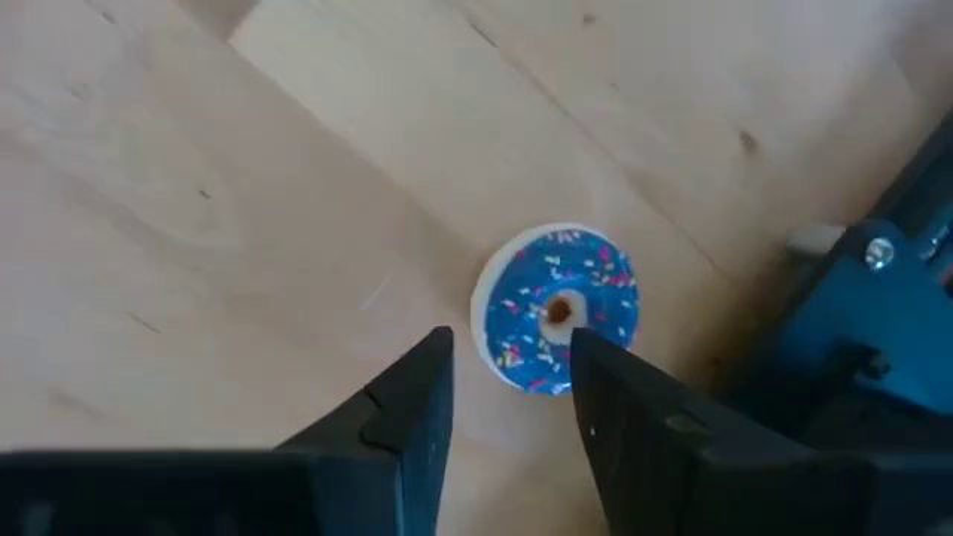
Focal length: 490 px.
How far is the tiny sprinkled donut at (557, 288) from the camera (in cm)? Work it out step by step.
Physical size ≈ 4.8 cm
Opposite edges: (484, 360), (622, 252)
Size in the image = √((622 - 484)² + (360 - 252)²) = 175 px
Distance = focal length · physical size / size in the image = 490 · 4.8 / 175 = 13.4 cm
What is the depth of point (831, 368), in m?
0.156
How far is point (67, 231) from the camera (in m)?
0.120
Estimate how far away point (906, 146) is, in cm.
17.8
